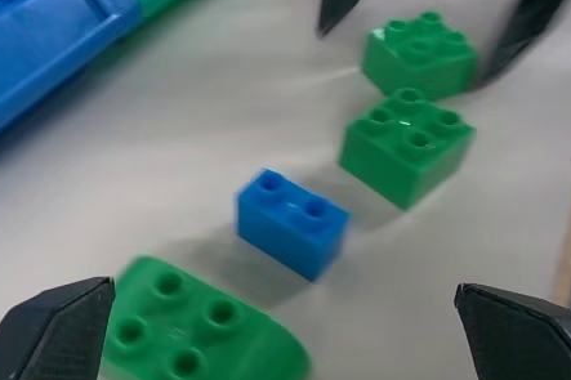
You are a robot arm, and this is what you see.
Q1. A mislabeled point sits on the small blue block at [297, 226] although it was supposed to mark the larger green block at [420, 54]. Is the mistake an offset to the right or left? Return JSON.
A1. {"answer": "left"}

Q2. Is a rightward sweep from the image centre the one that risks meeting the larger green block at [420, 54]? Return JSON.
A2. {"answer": "yes"}

